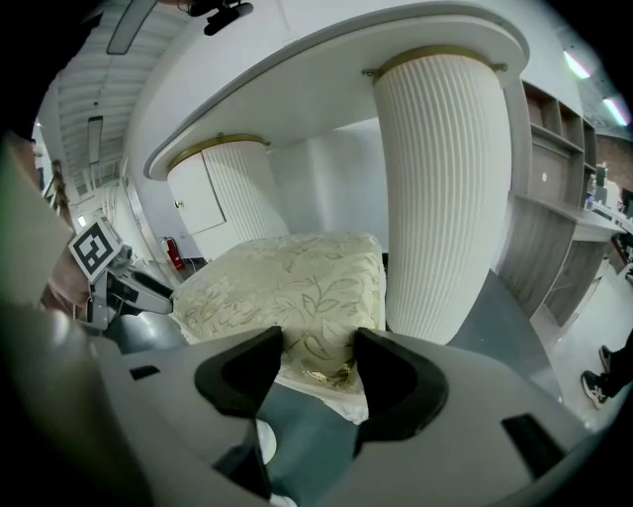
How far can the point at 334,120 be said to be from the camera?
0.413m

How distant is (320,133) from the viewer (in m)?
0.534

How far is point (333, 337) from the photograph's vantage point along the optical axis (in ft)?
0.347

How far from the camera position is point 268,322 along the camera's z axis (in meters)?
0.118

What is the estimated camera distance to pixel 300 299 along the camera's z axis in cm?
13.0

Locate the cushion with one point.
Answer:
(288,282)

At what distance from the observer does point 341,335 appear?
0.346 feet

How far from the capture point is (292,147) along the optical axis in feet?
1.997

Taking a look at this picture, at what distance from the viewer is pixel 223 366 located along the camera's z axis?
0.155 ft
